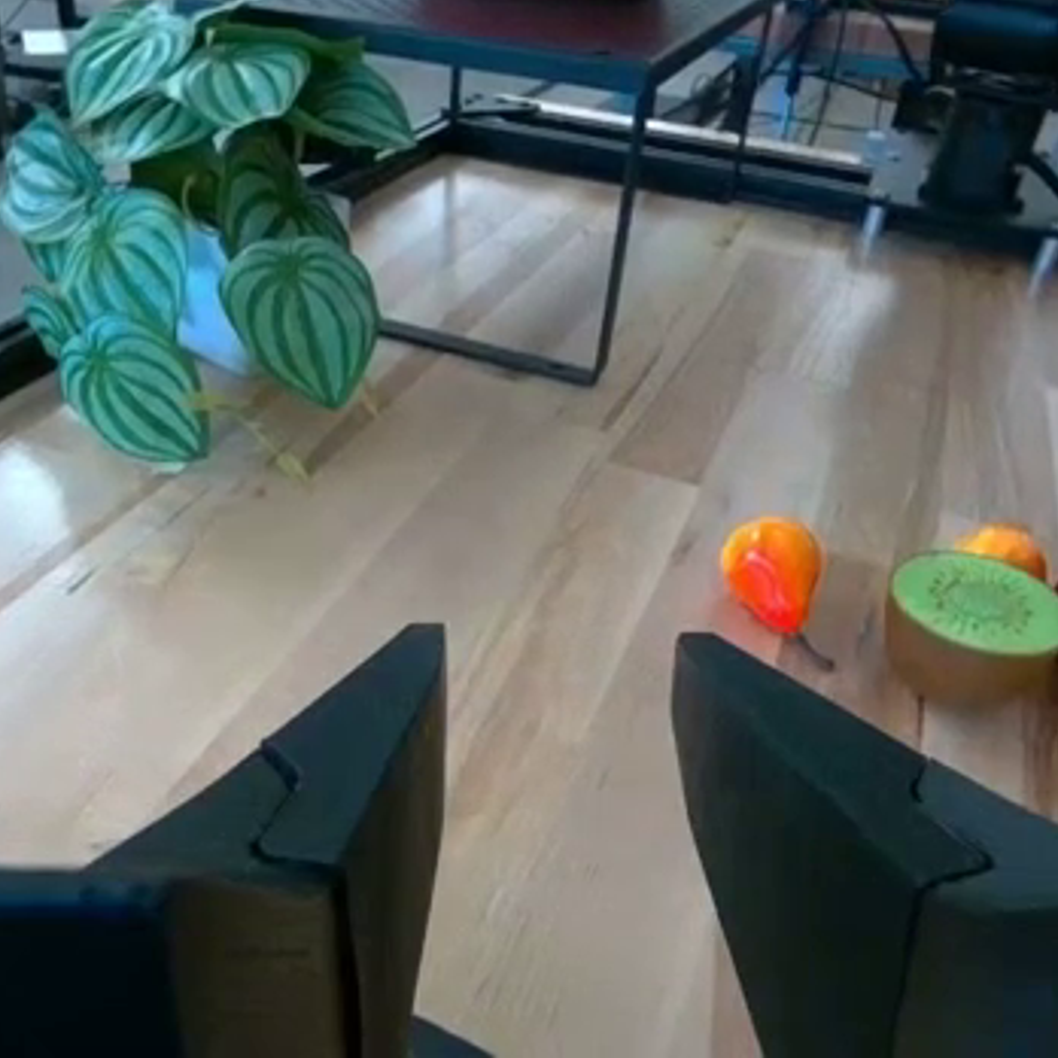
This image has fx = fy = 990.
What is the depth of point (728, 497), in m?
0.383
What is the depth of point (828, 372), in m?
0.479
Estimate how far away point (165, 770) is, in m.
0.257
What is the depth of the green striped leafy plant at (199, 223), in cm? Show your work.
Real size ≈ 17.1 cm
Edge pixels: (129, 454), (259, 26)
Apparent size = √((259 - 129)² + (454 - 26)²) = 447 px
Depth = focal length × real size / apparent size = 990 × 17.1 / 447 = 37.9 cm
